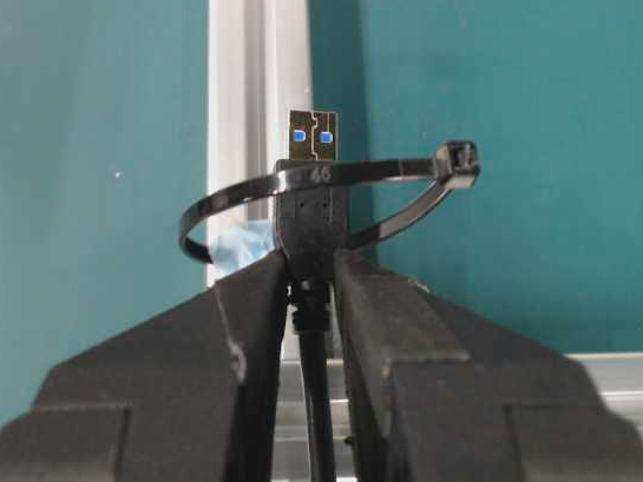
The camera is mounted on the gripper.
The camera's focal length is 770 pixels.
Ranking the spot at pixel [40, 436] and the spot at pixel [310, 208] by distance from the camera, which comes out farther? Return JSON.
=> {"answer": "spot at pixel [310, 208]"}
Who's farther from the camera here, the spot at pixel [635, 74] or the spot at pixel [609, 398]? Return JSON.
=> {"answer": "spot at pixel [635, 74]"}
i need the depth for the spot at pixel [317, 434]
[centimetres] Return JSON.
=> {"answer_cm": 16.0}
Which one's nearer, the spot at pixel [145, 296] or the spot at pixel [196, 404]? Return JSON.
=> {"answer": "spot at pixel [196, 404]"}
How far would I have to move to get from the spot at pixel [317, 434] to the spot at pixel [40, 436] in a straight line in centimetres? Return JSON.
=> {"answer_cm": 9.7}
